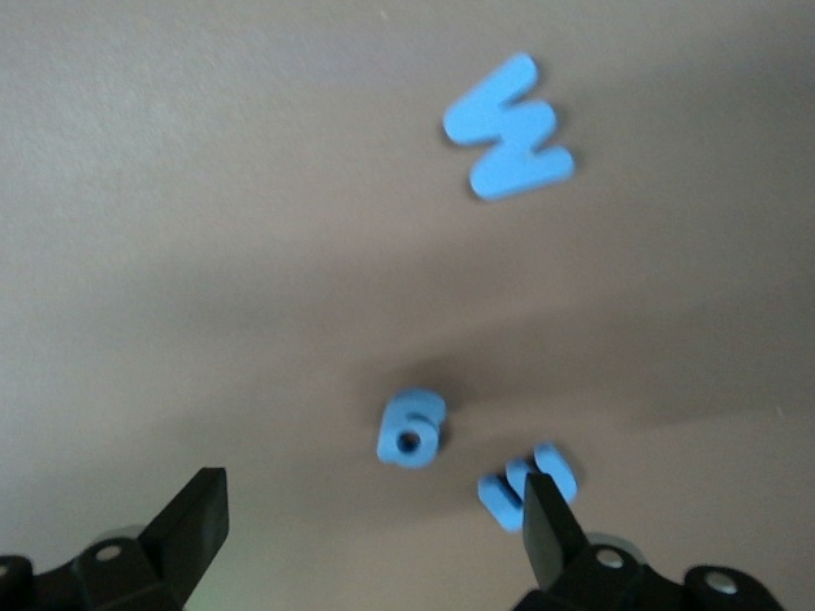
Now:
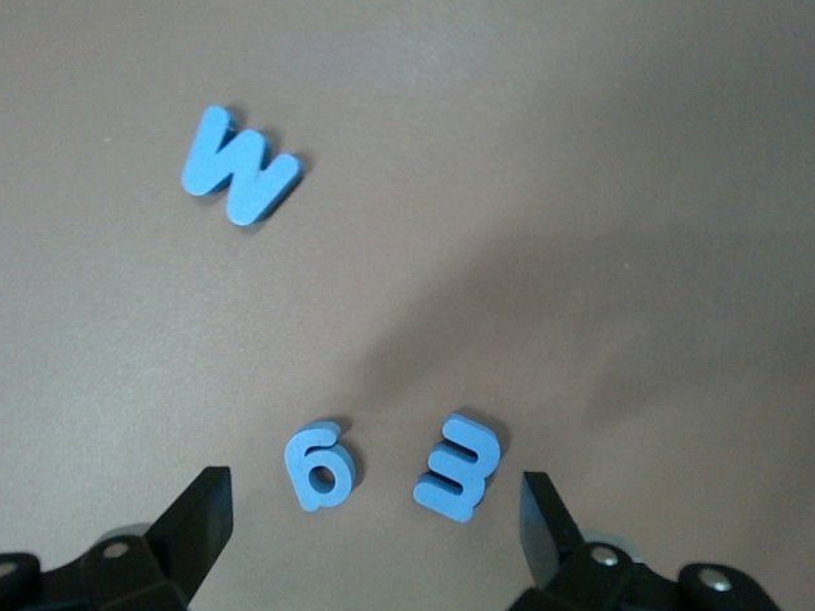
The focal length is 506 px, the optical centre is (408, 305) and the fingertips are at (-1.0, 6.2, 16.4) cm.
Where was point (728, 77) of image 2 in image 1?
out of view
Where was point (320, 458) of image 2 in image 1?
[417, 426]
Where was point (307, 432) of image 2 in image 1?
[418, 398]
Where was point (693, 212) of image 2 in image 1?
out of view
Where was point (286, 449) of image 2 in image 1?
[392, 401]
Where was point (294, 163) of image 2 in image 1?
[569, 164]
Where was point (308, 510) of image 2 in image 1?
[381, 459]
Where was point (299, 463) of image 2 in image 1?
[397, 419]
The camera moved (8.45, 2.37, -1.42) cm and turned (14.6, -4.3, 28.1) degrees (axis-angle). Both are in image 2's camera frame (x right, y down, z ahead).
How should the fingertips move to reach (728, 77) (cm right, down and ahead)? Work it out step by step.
Same point in image 1: out of view, so can't triangulate
Depth by eye ≈ 16.9 cm
Right of the camera = (x - centre x) * depth / focal length = (728 - 408) * 16.9 / 506 = 10.7 cm
Down from the camera = (y - centre y) * depth / focal length = (77 - 305) * 16.9 / 506 = -7.6 cm
From the fingertips = (right, down, depth) - fingertips = (10.7, -7.6, 16.9) - (-1.0, 6.2, 16.4) = (11.7, -13.8, 0.5) cm
Between the fingers? no
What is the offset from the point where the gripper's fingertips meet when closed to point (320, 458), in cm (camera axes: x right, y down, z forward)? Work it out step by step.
Same point in image 1: (417, 426)
Lens distortion: small
With the camera's turn undone = (417, 426) rotated by (-14.6, 4.3, -28.1) degrees = (552, 540)
Disparity in x = 552 - 320 = 232 px
Pixels from centre = 552 - 408 = 144 px
Depth = (focal length * move right - pixels from centre * move ahead) / disparity = (506 * 8.45 - 144 * (-1.42)) / 232 = (4275.7 - (-204.48)) / 232 = 4480.18 / 232 = 19.3 cm
Right of the camera = (x - centre x) * depth / focal length = (320 - 408) * 19.3 / 506 = -3.4 cm
Down from the camera = (y - centre y) * depth / focal length = (458 - 305) * 19.3 / 506 = 5.8 cm
From the fingertips = (right, down, depth) - fingertips = (-3.4, 5.8, 19.3) - (-1.0, 6.2, 16.4) = (-2.4, -0.4, 2.9) cm
Between the fingers? no
